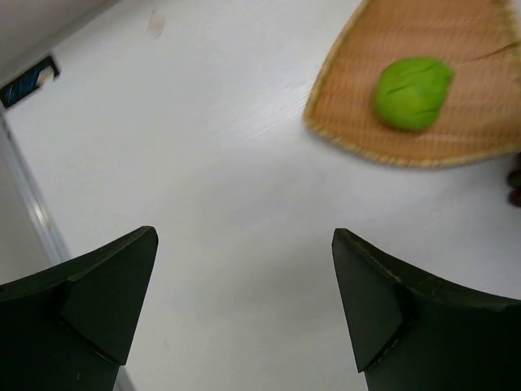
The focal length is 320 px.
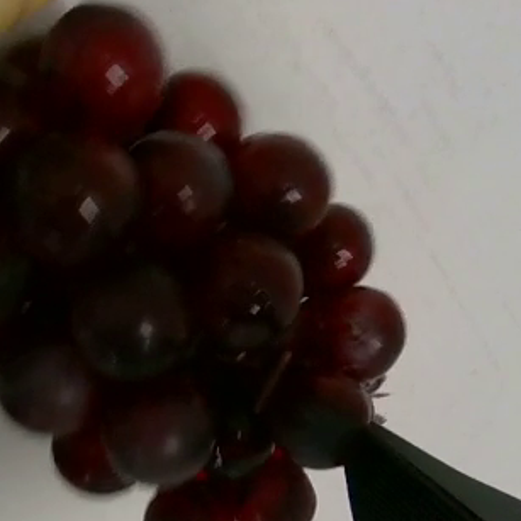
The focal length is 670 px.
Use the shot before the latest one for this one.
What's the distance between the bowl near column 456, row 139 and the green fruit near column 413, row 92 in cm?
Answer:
8.5
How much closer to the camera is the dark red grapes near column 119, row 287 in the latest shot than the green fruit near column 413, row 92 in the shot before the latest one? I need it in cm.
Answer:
18.5
